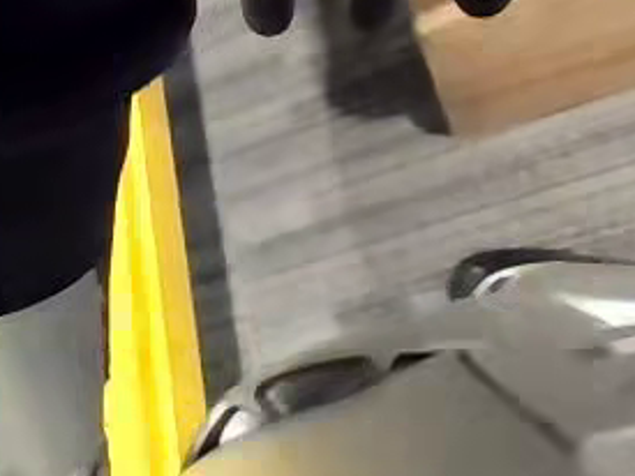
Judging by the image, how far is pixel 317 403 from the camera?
0.408 ft

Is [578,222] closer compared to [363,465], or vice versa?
[363,465]

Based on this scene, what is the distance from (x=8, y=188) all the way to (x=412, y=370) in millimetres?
77

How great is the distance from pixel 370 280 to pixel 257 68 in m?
0.254

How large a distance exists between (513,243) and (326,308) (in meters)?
0.170

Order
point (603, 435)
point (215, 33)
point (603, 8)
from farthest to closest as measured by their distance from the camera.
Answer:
point (215, 33)
point (603, 8)
point (603, 435)

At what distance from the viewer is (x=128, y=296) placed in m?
0.453

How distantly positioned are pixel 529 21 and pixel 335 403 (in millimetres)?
418

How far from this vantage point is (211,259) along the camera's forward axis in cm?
67.5

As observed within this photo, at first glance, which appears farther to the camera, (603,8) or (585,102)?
(585,102)

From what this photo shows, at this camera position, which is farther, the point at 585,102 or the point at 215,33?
the point at 215,33

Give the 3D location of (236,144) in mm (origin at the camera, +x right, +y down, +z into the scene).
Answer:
(-81, -96, 699)

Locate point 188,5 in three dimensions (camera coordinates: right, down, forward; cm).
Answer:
(-1.2, -2.2, 6.4)

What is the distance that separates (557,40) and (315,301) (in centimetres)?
29.5

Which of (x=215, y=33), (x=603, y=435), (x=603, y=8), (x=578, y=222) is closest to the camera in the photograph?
(x=603, y=435)

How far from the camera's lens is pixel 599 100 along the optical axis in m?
0.611

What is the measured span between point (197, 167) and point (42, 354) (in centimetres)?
64.0

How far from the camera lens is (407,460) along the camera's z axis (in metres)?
0.102

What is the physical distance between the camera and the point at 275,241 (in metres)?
0.662

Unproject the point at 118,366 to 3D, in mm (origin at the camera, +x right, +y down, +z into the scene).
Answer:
(-127, 80, 448)

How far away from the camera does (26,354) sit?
0.076m

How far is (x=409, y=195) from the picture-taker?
2.089ft

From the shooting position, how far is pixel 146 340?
0.442 m
